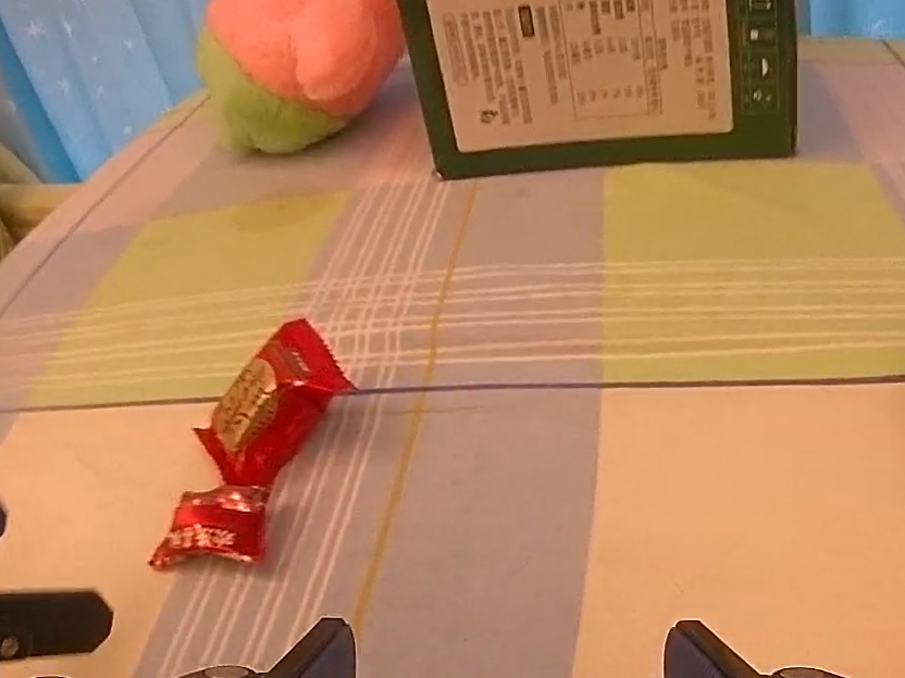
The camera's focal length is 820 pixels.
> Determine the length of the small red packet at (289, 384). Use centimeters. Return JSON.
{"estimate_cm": 6.4}
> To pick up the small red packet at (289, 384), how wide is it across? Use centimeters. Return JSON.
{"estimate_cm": 3.5}
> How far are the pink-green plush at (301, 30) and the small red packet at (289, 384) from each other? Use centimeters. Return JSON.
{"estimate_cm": 27.9}
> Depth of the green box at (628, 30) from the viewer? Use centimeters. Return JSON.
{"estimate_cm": 37.5}
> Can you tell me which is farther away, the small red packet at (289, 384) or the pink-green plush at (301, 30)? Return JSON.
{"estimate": "pink-green plush"}
